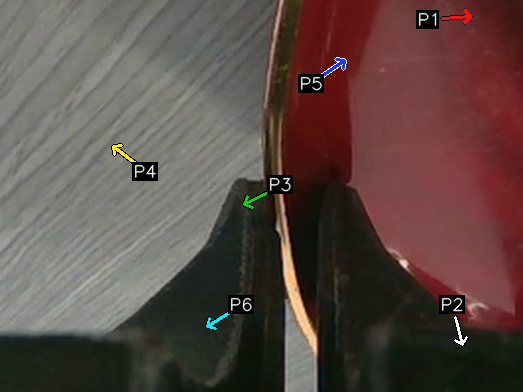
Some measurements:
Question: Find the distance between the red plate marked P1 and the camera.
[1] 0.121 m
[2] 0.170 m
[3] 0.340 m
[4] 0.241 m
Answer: [1]

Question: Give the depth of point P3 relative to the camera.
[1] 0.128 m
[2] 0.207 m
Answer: [1]

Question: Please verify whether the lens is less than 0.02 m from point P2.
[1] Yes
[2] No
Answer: [2]

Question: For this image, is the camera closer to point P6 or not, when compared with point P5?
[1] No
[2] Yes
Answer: [2]

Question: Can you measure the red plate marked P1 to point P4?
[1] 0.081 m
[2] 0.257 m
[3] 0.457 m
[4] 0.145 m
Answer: [1]

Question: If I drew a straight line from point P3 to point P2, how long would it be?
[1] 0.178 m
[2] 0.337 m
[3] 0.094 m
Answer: [3]

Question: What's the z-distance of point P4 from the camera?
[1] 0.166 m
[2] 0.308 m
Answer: [1]

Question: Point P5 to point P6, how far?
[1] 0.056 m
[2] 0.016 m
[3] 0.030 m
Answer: [1]

